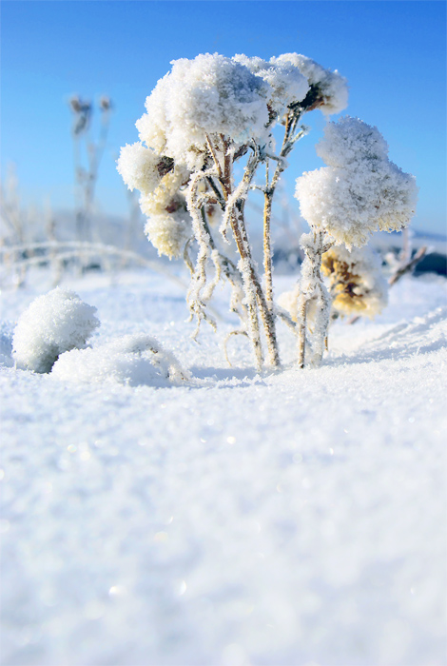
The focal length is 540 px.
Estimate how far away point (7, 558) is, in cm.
14.6
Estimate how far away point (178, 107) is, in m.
0.233
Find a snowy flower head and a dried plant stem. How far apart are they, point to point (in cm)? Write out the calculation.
Snowy flower head: at (204, 107), depth: about 23.1 cm
Dried plant stem: at (248, 264), depth: about 28.4 cm
Offset across the image: about 6.4 cm
Depth offset = 28.4 - 23.1 = 5.3 cm
Distance = sqrt(offset across the image^2 + depth offset^2) = sqrt(6.4^2 + 5.3^2) = 8.3 cm
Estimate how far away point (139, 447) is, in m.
0.183
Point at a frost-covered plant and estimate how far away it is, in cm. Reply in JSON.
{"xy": [206, 156], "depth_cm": 27.7}
